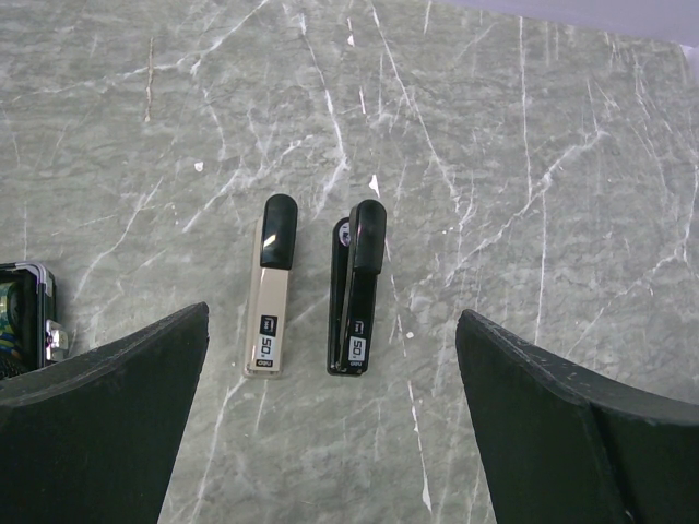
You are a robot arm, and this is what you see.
Which is further off, the black stapler near (358,286) or the point at (468,23)?
Answer: point at (468,23)
Which is further off, the point at (389,456) or the point at (224,73)?
Answer: point at (224,73)
Which is further off, the beige stapler near (274,286) or the point at (328,22)?
Answer: point at (328,22)
How far is the point at (156,195) from where the picture was taken (centimetres)? Digits only.
Answer: 38.6
